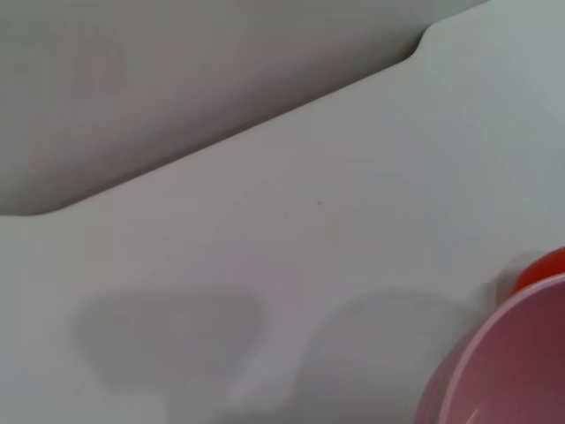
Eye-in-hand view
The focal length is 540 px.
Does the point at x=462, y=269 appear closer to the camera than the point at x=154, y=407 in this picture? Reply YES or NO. NO.
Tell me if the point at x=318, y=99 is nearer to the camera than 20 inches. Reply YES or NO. YES.
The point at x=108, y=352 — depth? Approx. 11.6 inches.
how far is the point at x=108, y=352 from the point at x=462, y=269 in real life Approx. 8.6 inches.
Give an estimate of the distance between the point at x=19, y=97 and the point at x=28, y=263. Approx. 3.8 inches.
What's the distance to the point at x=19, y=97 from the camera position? Approx. 11.8 inches.
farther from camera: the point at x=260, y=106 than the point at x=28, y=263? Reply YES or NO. YES.
